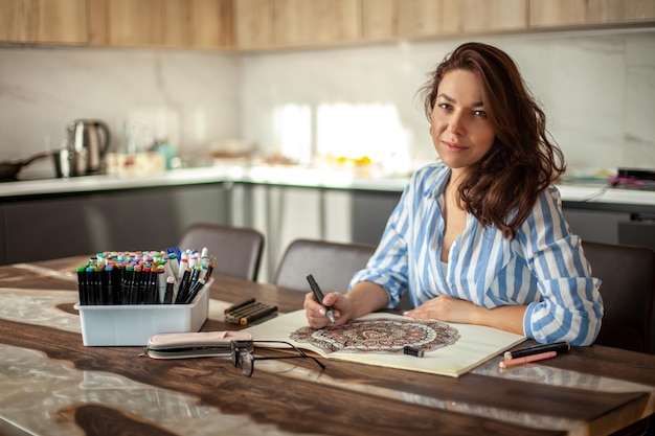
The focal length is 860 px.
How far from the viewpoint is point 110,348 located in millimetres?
1654

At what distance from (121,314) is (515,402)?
2.55 feet

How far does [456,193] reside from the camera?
2.04 m

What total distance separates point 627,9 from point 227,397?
2.89m

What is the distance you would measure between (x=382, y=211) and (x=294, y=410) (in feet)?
9.53

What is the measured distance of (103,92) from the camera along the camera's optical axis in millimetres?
4859

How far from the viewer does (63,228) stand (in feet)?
13.3

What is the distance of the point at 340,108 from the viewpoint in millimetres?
5066

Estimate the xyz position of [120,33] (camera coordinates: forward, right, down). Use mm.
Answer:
(4602, -1112, -991)

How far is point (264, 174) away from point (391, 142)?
75 cm

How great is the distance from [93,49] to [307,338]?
3.55 meters

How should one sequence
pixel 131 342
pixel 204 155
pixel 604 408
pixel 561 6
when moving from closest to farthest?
1. pixel 604 408
2. pixel 131 342
3. pixel 561 6
4. pixel 204 155

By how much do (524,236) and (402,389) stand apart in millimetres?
607

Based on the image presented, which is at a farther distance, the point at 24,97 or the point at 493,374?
the point at 24,97

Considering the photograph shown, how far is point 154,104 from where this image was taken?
5129 millimetres

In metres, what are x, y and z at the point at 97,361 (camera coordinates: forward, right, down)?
(1.57, -0.42, 0.26)

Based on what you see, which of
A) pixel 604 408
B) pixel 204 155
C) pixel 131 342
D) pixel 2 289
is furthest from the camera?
pixel 204 155

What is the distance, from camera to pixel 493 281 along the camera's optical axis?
1908 millimetres

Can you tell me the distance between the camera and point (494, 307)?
185cm

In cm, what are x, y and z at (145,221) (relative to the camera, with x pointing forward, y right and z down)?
(441, -94, 2)

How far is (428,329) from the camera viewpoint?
1.72 metres

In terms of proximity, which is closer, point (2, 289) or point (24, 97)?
point (2, 289)

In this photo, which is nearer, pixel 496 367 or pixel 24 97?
pixel 496 367
